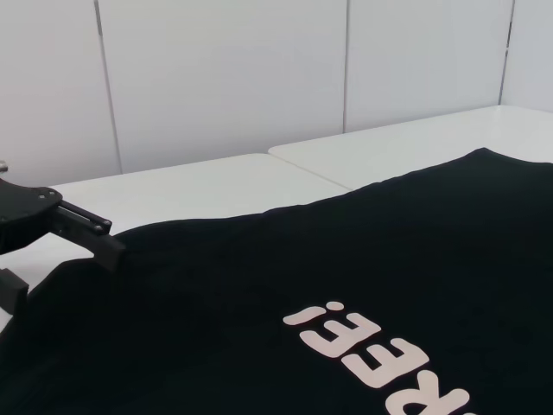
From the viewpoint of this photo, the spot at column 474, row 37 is 1.023 m away.
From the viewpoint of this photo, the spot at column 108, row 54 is 0.724 m away.
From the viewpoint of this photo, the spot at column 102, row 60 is 0.724 m away.
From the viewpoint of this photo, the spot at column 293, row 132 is 0.903 m away.
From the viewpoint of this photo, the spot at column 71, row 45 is 0.700 m away.
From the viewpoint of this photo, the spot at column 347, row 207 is 0.600 m away.
